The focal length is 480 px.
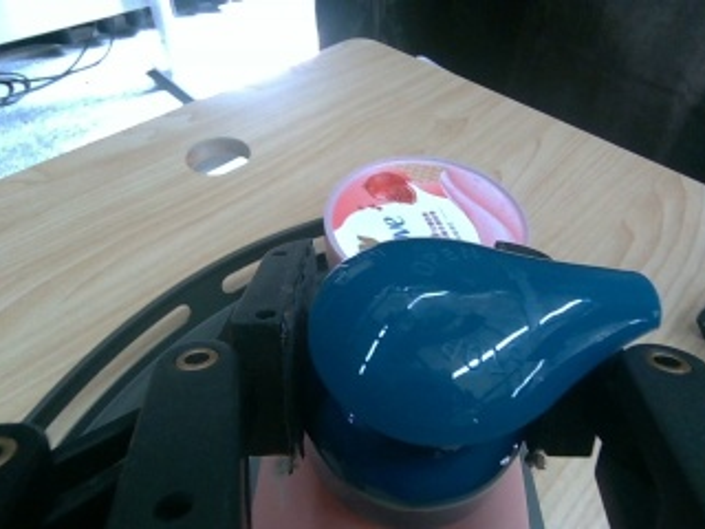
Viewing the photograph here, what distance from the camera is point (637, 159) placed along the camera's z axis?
389 millimetres

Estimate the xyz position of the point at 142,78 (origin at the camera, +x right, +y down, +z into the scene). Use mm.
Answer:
(-743, -658, 1693)

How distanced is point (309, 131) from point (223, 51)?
5.212ft

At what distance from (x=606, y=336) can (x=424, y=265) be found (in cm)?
3.0

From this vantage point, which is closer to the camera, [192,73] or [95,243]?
[95,243]

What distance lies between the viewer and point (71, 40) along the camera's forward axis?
183.1 centimetres

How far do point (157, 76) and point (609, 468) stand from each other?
1.92m

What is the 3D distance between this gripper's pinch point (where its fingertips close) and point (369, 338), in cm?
4.4

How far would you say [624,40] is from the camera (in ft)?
3.49

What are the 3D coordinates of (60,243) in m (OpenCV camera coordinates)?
(-0.188, -0.013, 0.310)

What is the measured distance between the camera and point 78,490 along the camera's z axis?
0.06 metres

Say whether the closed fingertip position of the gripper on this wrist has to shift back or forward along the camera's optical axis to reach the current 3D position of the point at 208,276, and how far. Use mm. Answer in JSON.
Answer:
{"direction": "forward", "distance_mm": 133}

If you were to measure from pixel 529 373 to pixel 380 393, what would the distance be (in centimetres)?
2.2

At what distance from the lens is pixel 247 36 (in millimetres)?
1875

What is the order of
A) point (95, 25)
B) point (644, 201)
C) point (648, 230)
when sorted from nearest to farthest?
point (648, 230), point (644, 201), point (95, 25)

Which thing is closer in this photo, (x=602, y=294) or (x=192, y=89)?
(x=602, y=294)

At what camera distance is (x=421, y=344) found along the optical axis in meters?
0.07

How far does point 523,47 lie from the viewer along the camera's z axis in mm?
1259

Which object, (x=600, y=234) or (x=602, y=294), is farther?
(x=600, y=234)

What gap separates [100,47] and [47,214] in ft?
6.11

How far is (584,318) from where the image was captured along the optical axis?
74 millimetres

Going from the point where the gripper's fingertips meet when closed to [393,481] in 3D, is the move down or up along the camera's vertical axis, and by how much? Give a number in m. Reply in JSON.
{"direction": "down", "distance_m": 0.026}

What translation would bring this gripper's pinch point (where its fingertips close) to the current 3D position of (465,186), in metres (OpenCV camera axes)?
(0.046, -0.047, 0.129)

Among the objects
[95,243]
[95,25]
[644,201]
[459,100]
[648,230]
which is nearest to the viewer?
[95,243]

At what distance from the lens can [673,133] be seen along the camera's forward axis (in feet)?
3.51

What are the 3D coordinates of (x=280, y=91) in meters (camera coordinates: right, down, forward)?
(-0.067, -0.162, 0.449)

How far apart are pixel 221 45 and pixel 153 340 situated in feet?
6.01
